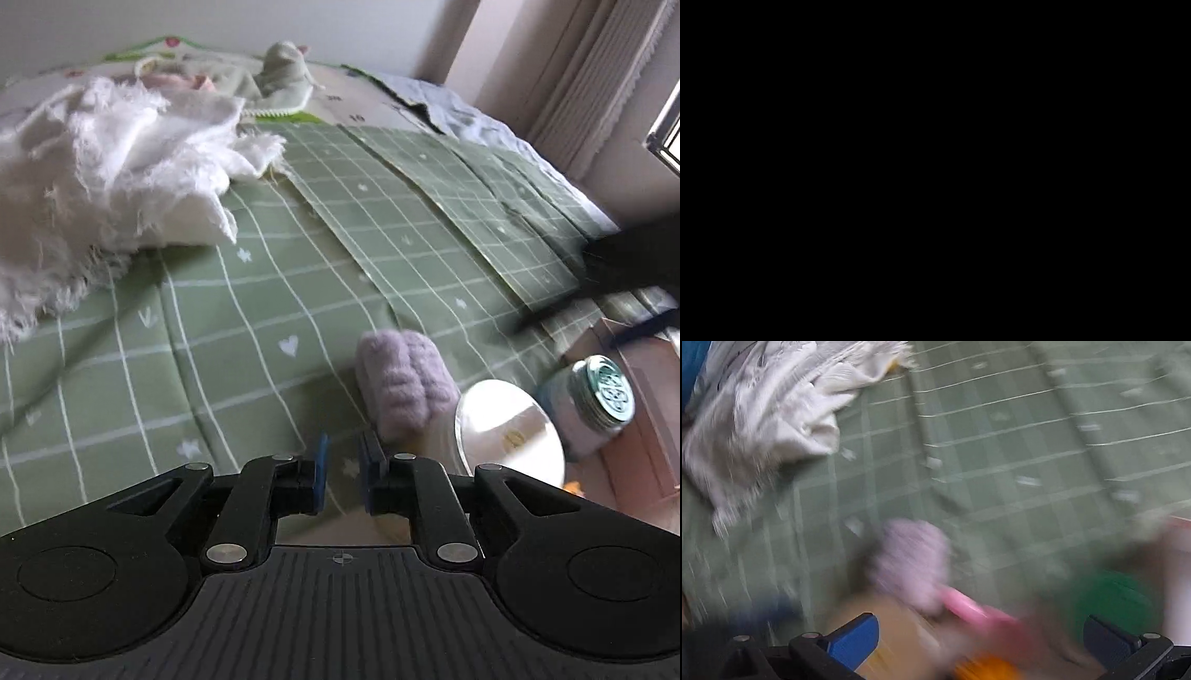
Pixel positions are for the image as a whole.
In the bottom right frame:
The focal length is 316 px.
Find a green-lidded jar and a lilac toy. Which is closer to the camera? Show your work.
Green-lidded jar: at (1111, 598), depth ~ 22.9 cm
Lilac toy: at (911, 565), depth ~ 29.4 cm
Comparison: 22.9 < 29.4
Answer: green-lidded jar
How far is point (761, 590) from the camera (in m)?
0.313
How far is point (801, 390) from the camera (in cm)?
31.6
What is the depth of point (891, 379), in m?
0.408
